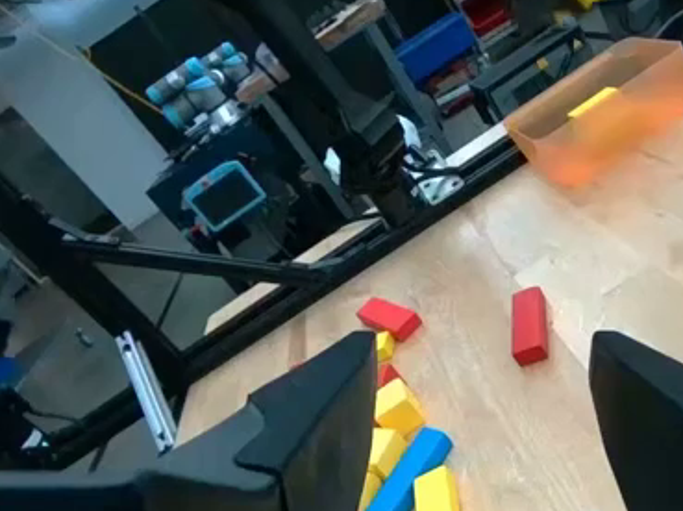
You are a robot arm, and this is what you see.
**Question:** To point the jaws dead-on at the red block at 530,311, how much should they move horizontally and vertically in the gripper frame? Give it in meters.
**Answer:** right 0.068 m, down 0.162 m

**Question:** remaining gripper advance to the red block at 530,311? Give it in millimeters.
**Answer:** approx. 340 mm

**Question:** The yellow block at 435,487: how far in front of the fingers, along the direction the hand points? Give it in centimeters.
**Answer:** approx. 21.7 cm

